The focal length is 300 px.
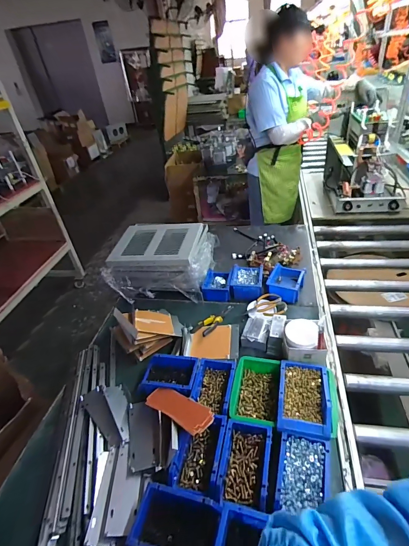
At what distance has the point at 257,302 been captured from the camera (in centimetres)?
105.6

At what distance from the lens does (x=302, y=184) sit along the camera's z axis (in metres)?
1.851

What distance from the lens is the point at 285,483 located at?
23.48 inches

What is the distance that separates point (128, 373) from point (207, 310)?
0.326 meters

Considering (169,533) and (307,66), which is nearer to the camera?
(169,533)

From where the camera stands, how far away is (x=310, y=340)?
0.788m

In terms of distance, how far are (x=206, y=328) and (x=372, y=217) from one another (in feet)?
3.549

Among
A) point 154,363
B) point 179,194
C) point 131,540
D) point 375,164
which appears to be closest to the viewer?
point 131,540

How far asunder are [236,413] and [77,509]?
1.246ft

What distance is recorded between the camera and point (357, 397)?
1.423 meters

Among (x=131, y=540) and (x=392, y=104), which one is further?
(x=392, y=104)

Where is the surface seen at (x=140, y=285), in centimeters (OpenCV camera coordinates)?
(-23.4, 4.7, 112.3)

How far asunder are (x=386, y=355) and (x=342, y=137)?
1.209m

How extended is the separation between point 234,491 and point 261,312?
1.697 feet

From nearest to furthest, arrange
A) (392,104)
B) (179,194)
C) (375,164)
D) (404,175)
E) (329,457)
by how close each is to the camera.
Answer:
1. (329,457)
2. (375,164)
3. (404,175)
4. (392,104)
5. (179,194)

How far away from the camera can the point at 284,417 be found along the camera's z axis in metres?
0.669

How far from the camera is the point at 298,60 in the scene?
1.424m

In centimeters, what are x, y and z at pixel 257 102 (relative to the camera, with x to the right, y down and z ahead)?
(26.5, -84.8, 147.6)

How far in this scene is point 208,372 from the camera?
835 millimetres

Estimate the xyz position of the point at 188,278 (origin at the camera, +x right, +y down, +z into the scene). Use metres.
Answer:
(-0.053, 0.021, 1.063)

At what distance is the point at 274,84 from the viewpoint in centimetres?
143.4

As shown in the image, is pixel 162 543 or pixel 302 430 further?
pixel 302 430

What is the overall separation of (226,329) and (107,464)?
46.4 centimetres
